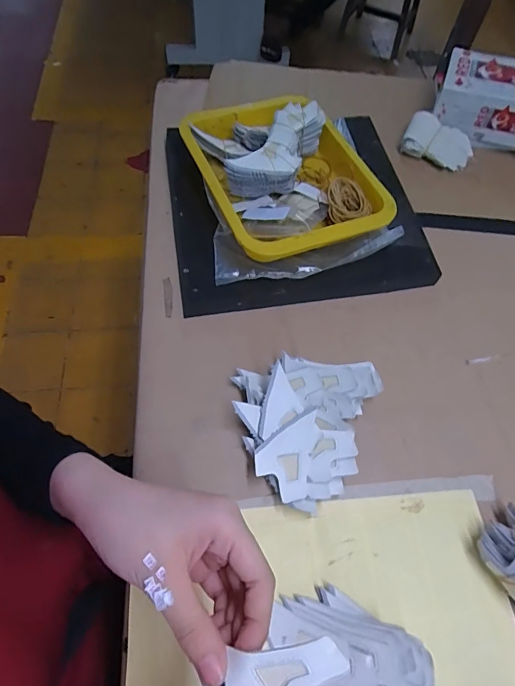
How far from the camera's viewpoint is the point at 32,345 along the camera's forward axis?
1.207 meters

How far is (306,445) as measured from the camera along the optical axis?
1.238 ft

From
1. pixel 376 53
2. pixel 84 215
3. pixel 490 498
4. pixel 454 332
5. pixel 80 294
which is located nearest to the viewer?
pixel 490 498

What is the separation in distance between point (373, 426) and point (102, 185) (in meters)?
1.344

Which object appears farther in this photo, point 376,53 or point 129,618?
point 376,53

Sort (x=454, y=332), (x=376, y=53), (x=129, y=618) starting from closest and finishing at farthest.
(x=129, y=618)
(x=454, y=332)
(x=376, y=53)

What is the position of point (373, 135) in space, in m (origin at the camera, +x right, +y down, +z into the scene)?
(0.163, -0.291, 0.584)

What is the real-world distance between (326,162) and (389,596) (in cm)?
49.6

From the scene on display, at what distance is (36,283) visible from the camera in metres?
1.277

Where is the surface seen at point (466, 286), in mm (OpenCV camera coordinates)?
(257, -69, 512)

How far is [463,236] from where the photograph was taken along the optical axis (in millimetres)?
547

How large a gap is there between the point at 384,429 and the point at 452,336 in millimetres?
145

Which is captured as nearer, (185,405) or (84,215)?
(185,405)

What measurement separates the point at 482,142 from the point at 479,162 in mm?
38

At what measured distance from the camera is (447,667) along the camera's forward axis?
32.3 cm

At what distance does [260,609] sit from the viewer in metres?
0.214

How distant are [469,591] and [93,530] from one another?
0.311 metres

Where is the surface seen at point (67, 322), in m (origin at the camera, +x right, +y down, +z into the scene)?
(-0.563, -0.062, 1.235)

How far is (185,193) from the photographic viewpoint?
524mm

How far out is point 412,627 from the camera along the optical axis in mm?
334

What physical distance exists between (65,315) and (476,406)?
114.3cm

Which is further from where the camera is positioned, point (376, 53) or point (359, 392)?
point (376, 53)

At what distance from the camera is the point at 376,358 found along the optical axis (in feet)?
1.509
